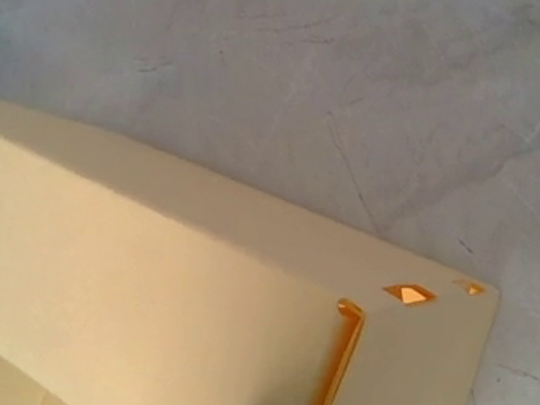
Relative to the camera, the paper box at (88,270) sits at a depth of 4.5 inches.
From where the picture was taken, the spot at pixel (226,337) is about 3.8 inches away.
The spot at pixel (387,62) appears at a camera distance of 7.7 inches.
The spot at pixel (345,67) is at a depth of 8.0 inches.
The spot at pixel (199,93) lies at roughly 9.1 inches from the camera.
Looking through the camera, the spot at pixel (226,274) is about 3.9 inches away.
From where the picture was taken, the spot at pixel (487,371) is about 6.7 inches away.
